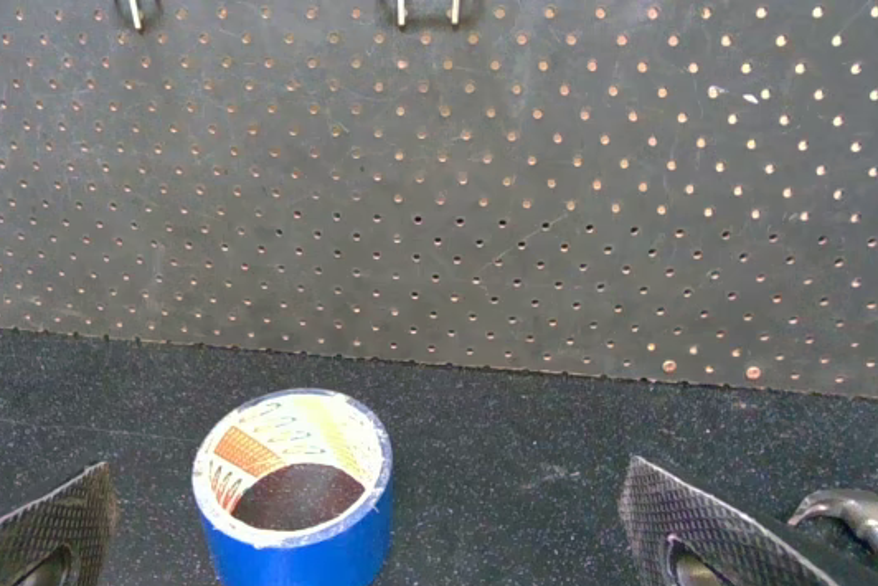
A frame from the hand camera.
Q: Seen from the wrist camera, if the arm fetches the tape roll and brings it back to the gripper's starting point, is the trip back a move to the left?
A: No.
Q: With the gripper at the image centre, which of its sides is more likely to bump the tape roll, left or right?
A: Left.
